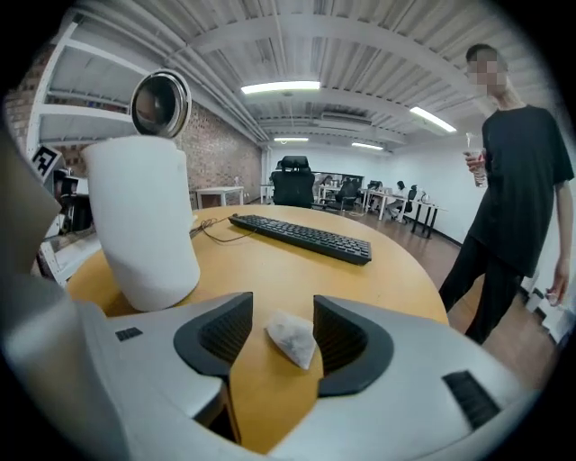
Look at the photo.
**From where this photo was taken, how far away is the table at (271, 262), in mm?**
The camera is 282 mm from the table at (271, 262).

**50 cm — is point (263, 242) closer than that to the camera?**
yes

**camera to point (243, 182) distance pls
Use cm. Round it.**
Close to 393 cm.

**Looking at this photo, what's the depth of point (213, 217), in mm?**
The camera is 566 mm from point (213, 217).

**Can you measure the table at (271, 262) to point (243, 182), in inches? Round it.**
About 164 in.

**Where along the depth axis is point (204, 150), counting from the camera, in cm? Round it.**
The camera is 206 cm from point (204, 150).

